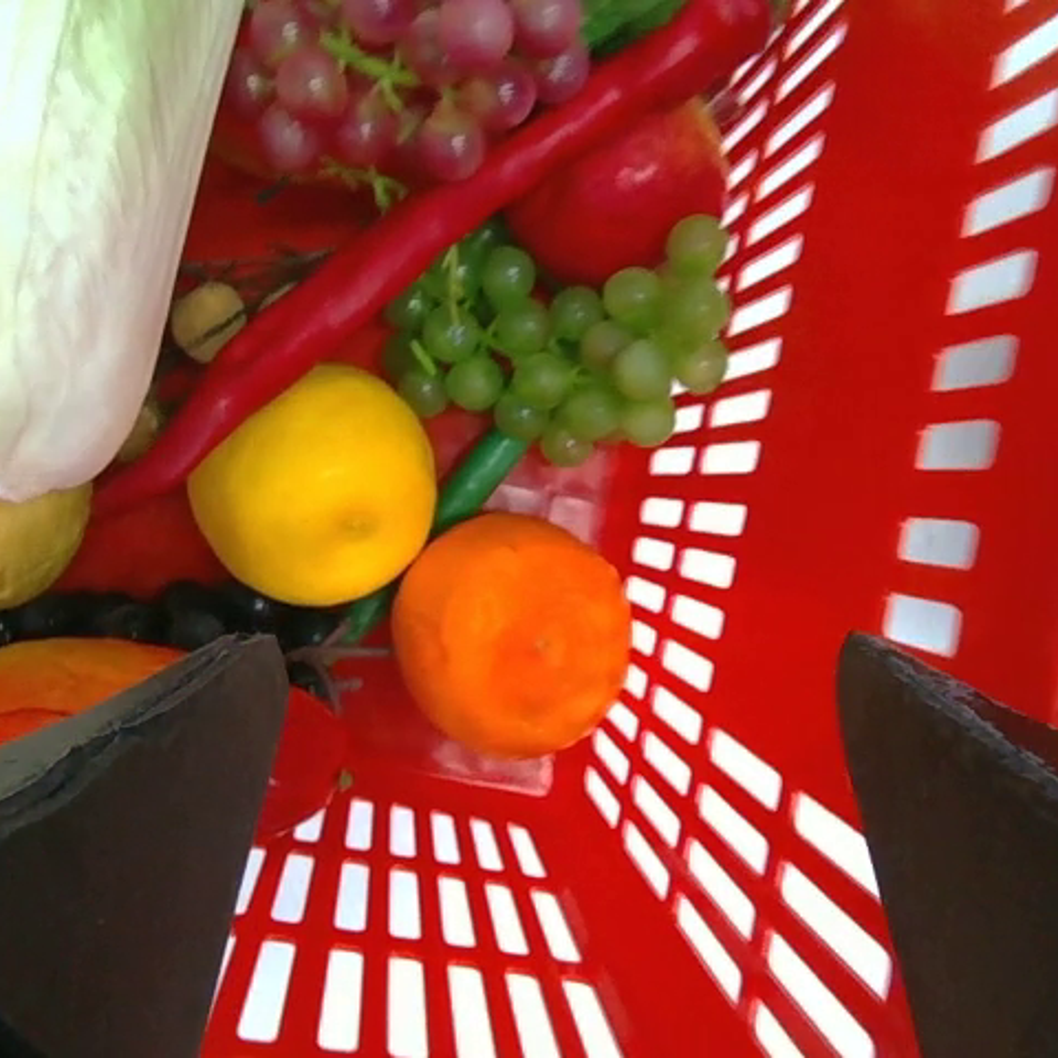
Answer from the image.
1. teleop here, will the yellow round fruit at (316, 483) fit between the pads at 6 inches open? True or false?
True.
2. Report the depth value at the red chilli. Answer in inches. Use a full sentence.
The scene depth at the red chilli is 10.5 inches.
3. distance camera the yellow round fruit at (316, 483)
Answer in inches. Use a full sentence.
The camera sees the yellow round fruit at (316, 483) at a depth of 11.0 inches.
